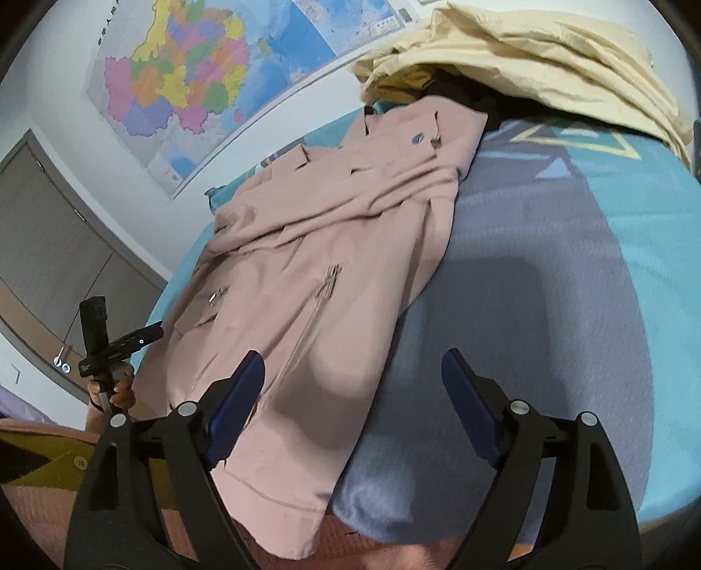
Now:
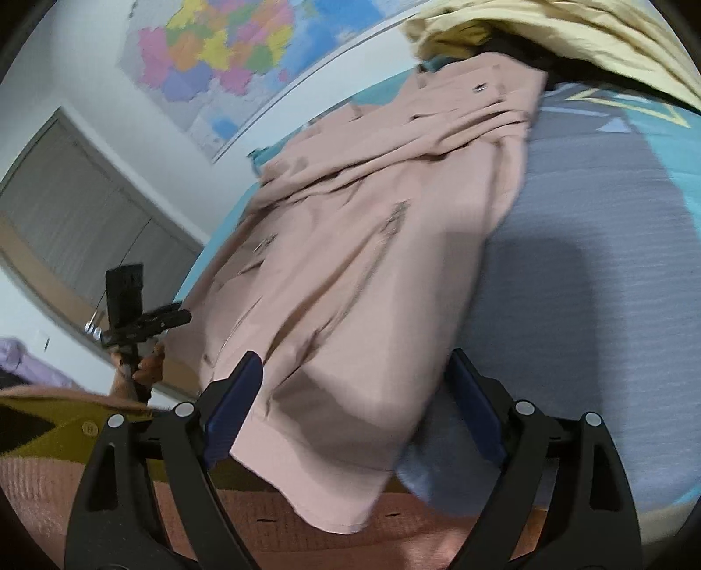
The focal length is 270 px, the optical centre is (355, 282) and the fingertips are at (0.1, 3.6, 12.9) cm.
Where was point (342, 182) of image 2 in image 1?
[286, 239]
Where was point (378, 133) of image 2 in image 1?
[319, 189]
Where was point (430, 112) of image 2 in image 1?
[370, 165]
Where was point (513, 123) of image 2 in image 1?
[444, 181]
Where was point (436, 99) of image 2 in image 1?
[376, 151]
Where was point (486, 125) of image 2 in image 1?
[418, 184]
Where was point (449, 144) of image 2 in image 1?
[382, 205]
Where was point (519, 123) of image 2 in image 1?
[450, 181]
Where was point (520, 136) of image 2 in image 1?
[449, 196]
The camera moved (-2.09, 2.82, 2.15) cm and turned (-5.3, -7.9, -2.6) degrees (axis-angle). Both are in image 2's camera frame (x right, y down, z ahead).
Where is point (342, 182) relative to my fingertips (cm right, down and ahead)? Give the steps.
In image 1: (286, 239)
Lens distortion: too large to triangulate
Depth ≈ 27.0 cm
Right of the camera ≈ -1.3 cm
Down from the camera ≈ -10.5 cm
Offset = (right, down, depth) − fingertips = (-1.3, -10.5, 27.0) − (0.1, 3.6, 12.9) = (-1.4, -14.1, 14.1) cm
Would closing now pinch that exact spot? no
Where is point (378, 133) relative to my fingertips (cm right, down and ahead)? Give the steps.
In image 1: (319, 189)
Lens distortion: too large to triangulate
Depth ≈ 25.6 cm
Right of the camera ≈ 2.4 cm
Down from the camera ≈ -15.8 cm
Offset = (right, down, depth) − fingertips = (2.4, -15.8, 25.6) − (0.1, 3.6, 12.9) = (2.3, -19.4, 12.7) cm
Would closing now pinch that exact spot? no
